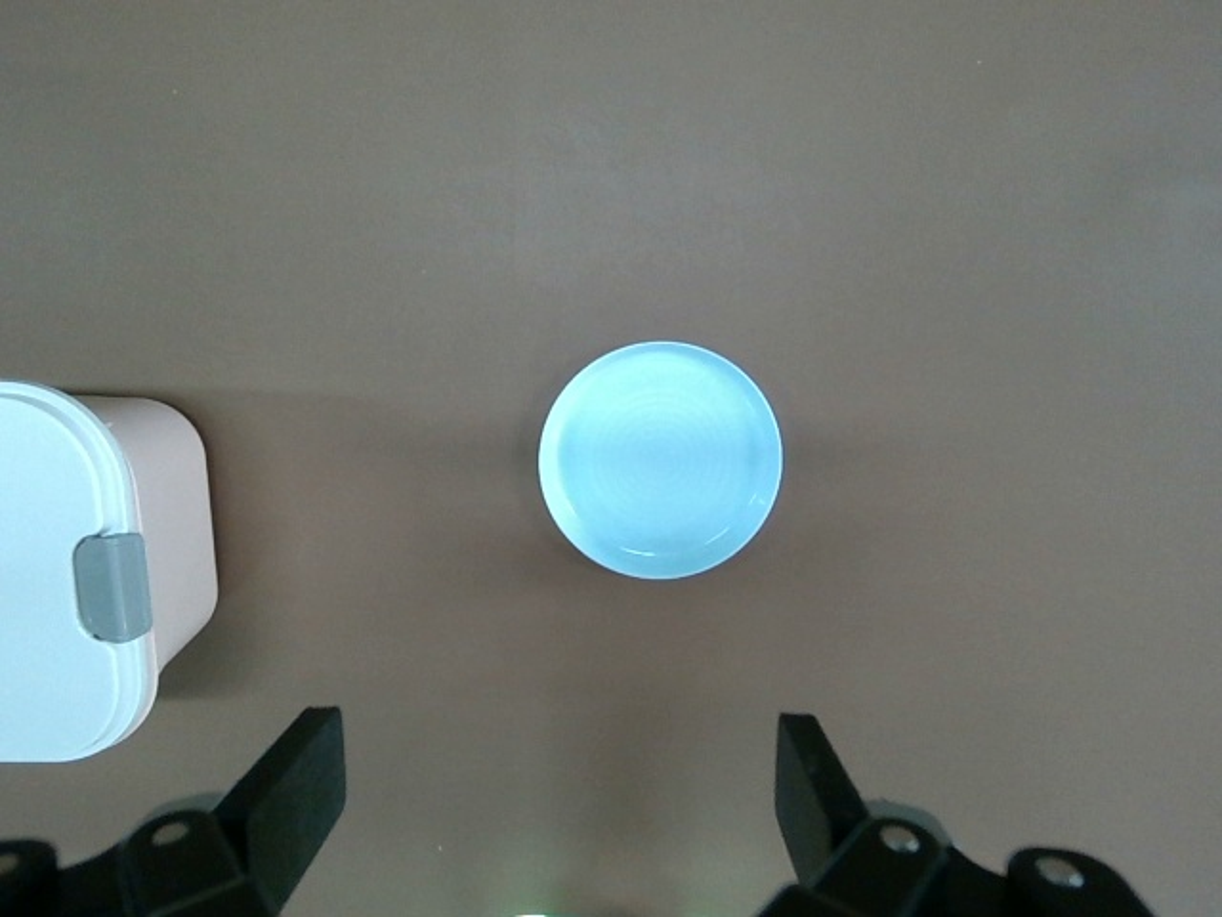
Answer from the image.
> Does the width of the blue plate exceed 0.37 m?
nope
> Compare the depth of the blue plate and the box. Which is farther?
the blue plate
